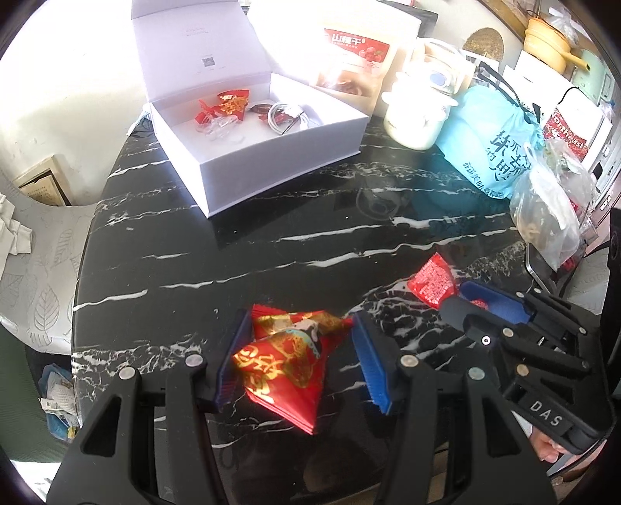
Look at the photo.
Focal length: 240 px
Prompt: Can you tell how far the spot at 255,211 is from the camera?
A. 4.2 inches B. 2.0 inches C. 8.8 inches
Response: C.

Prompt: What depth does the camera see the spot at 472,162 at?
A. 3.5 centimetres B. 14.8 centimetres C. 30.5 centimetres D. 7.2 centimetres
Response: C.

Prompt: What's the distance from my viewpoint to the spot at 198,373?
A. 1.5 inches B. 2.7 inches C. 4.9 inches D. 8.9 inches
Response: B.

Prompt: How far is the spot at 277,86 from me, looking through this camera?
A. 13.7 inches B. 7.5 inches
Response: A.

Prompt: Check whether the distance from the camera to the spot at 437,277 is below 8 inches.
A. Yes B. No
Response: A.

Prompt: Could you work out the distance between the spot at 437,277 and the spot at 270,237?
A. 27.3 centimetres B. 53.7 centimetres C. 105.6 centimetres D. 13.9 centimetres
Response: D.

